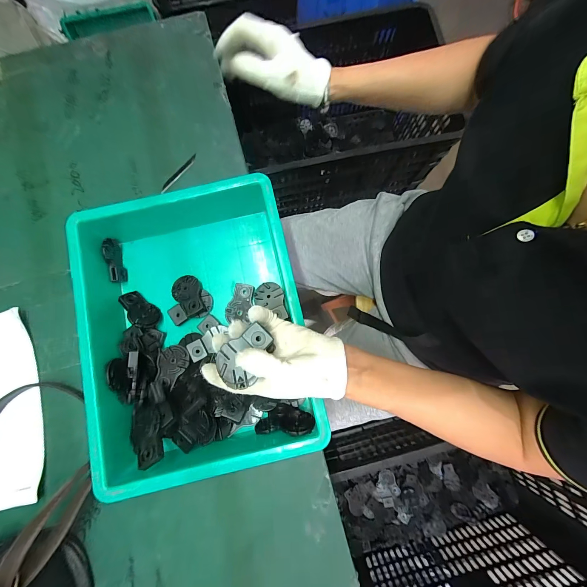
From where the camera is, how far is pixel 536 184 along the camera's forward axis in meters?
0.220

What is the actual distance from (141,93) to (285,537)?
2.299 feet

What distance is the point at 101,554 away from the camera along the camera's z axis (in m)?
0.356

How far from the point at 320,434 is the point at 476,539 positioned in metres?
0.720

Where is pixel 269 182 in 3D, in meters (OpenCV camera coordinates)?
(-0.032, -0.143, 0.359)

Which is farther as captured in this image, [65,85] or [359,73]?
[65,85]

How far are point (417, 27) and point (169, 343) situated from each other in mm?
888

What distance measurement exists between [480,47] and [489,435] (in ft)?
1.472

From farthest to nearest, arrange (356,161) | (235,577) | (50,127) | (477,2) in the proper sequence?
(477,2)
(356,161)
(50,127)
(235,577)

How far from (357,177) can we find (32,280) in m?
0.680

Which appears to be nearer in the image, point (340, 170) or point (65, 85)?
point (65, 85)

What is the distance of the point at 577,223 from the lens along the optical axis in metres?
0.183

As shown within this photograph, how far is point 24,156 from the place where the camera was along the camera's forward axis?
17.79 inches

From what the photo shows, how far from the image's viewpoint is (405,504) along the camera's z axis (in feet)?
2.307

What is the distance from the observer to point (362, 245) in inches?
20.66

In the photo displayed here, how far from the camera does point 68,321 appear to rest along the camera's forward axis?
1.356 ft

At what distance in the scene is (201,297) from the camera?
403 mm

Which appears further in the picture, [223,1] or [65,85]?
[223,1]

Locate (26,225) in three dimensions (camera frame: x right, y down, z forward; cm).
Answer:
(-41.3, -10.5, 43.1)

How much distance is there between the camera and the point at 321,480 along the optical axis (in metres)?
0.369

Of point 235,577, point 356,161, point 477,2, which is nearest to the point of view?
point 235,577

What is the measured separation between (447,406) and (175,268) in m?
0.401

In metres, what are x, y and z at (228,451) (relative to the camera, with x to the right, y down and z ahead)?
(-0.076, 0.186, 0.328)
